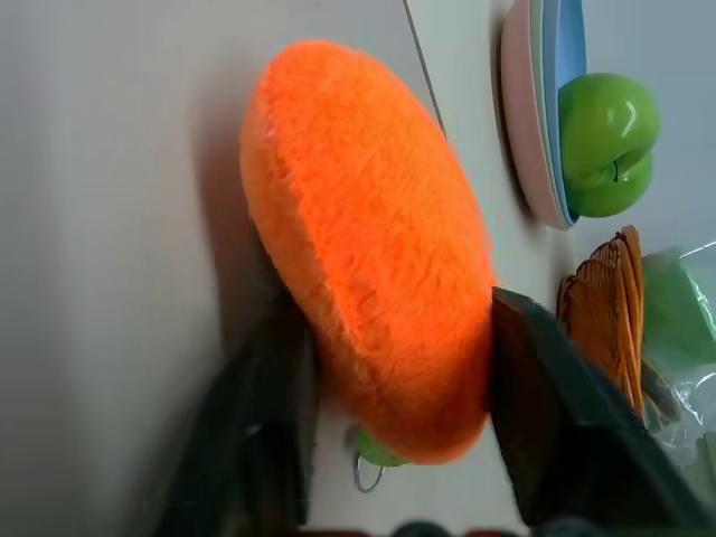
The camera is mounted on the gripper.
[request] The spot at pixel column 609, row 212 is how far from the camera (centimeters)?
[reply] 34.1 cm
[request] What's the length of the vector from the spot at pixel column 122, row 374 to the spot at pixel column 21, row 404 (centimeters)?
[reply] 1.3 cm
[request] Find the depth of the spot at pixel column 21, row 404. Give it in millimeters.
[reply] 58 mm
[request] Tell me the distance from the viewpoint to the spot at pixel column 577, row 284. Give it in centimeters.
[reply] 41.6 cm
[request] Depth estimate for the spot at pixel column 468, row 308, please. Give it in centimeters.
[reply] 7.9 cm
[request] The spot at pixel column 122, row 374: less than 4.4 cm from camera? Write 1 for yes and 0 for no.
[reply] 0
